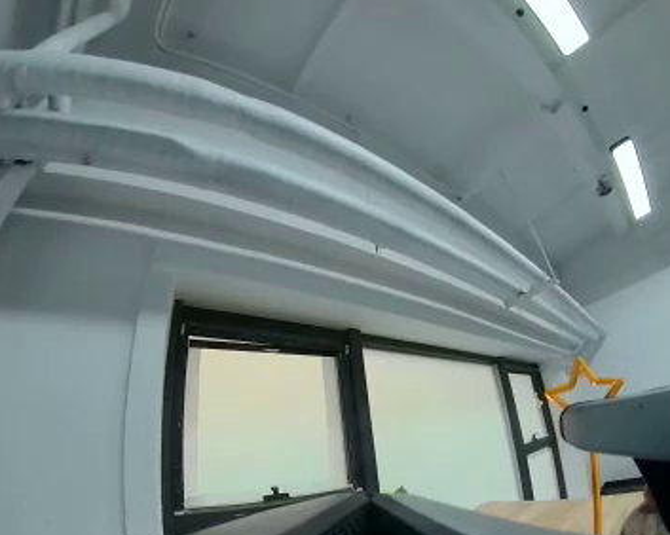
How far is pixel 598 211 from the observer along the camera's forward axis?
2.739 metres

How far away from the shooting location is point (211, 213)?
1.131 metres

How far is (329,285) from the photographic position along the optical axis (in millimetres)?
1311

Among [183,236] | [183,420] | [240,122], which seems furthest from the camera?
[183,236]

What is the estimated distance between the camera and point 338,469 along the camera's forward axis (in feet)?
3.635

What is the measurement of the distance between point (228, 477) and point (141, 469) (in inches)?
17.47

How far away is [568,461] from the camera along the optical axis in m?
1.894

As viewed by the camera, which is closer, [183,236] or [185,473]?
[185,473]

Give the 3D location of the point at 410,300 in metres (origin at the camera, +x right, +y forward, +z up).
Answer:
(0.423, 1.566, -0.176)

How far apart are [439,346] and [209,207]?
1630 mm

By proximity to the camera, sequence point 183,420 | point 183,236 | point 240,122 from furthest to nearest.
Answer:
point 183,236, point 183,420, point 240,122

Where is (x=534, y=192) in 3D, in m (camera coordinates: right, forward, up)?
(1.981, 2.620, 0.873)

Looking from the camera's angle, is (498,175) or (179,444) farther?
(498,175)

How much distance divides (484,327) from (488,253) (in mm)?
786

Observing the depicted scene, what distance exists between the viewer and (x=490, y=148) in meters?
2.285

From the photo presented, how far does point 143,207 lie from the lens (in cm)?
105.0

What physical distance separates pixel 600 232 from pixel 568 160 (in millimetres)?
1581

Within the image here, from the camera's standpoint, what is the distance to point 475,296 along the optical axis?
181.9 cm

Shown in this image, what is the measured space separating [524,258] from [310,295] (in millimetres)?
1232

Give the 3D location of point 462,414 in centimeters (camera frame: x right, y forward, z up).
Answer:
(88.7, 167.7, -98.8)

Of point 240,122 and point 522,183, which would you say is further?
point 522,183

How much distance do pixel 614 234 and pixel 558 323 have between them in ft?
6.781

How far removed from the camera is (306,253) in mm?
1354
